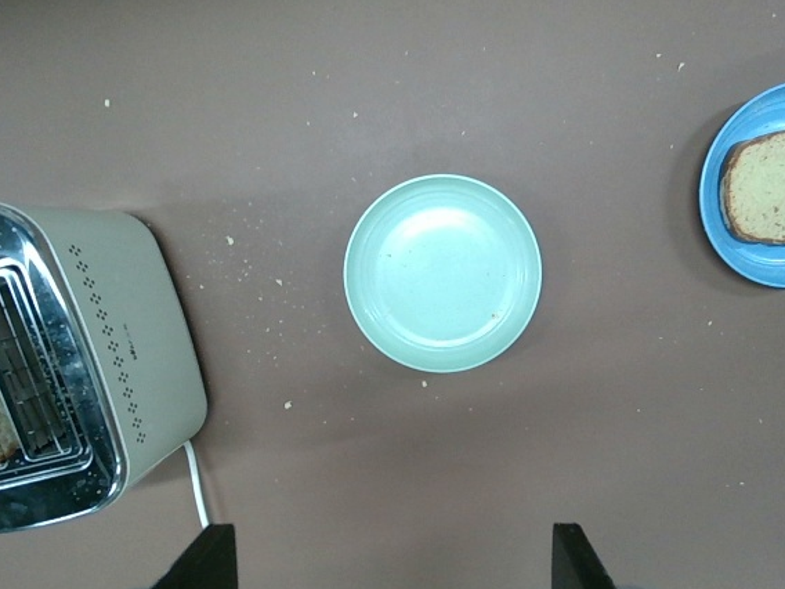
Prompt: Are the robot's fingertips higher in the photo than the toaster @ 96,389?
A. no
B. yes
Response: A.

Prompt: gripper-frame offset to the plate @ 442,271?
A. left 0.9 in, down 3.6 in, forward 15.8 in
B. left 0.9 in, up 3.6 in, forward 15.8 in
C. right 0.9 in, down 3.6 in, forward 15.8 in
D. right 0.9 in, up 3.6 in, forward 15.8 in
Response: D.

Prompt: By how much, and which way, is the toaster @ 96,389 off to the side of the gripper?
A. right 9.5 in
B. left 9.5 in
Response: B.

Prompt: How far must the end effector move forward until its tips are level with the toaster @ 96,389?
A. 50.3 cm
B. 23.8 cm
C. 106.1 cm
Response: B.

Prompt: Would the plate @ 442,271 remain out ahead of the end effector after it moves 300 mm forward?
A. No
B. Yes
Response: B.

